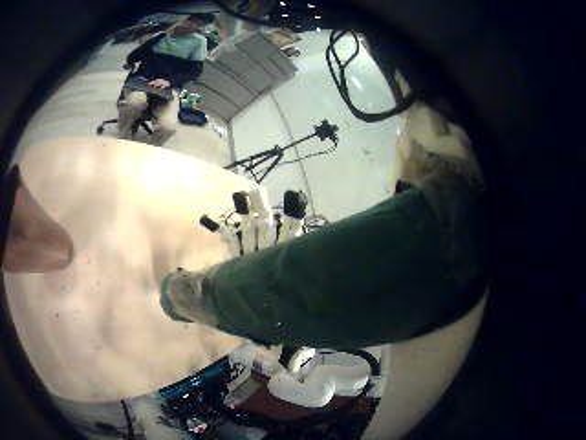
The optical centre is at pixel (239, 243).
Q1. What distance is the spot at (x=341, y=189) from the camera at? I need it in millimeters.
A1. It's 870 mm away.

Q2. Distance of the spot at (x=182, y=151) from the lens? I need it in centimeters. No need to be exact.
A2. Estimated at 117 cm.

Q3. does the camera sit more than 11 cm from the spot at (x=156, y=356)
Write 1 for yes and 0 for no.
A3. 1

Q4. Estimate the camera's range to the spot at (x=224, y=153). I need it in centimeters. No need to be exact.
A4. Depth: 164 cm.

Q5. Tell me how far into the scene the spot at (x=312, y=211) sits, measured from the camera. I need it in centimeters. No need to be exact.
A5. Approximately 105 cm.

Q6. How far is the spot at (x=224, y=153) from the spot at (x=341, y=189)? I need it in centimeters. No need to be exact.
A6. Best guess: 151 cm.

